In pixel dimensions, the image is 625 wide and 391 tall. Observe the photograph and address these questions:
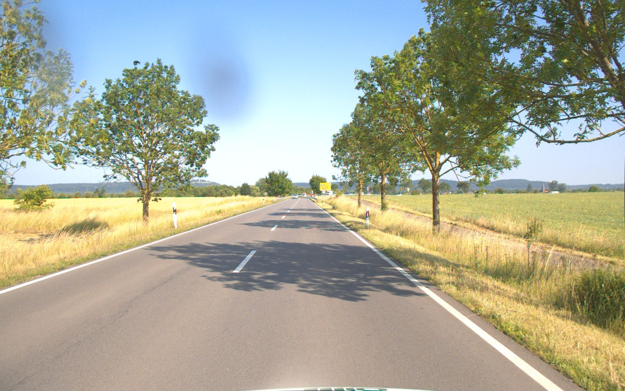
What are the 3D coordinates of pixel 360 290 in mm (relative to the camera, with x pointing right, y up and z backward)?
(685, -1513, -8473)

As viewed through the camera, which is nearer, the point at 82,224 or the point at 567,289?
the point at 567,289

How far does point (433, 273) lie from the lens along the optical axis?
405 inches

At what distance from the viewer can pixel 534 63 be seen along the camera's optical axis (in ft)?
29.7

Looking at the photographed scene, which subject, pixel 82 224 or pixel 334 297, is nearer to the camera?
pixel 334 297

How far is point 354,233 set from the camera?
20.9m

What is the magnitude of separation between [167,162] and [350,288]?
1836 centimetres

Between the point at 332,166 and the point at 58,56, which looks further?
the point at 332,166

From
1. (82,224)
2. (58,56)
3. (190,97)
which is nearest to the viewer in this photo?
(58,56)

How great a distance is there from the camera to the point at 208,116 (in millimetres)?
28244

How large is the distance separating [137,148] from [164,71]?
13.3 ft

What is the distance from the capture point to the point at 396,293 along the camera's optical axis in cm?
827

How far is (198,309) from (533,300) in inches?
211

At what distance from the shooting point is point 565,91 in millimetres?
8933

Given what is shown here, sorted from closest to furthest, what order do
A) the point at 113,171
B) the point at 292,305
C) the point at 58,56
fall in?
the point at 292,305 < the point at 58,56 < the point at 113,171

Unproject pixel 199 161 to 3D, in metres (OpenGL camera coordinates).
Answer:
(-6.82, 1.71, -30.24)

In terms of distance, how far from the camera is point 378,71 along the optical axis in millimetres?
21008

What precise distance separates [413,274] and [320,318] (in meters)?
4.25

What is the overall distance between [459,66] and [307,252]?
25.2 feet

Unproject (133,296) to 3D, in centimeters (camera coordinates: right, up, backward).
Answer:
(-276, -148, -788)

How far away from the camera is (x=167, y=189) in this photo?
83.2 ft

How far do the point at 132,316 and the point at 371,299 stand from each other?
3330 mm

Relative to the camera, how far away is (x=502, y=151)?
819 inches
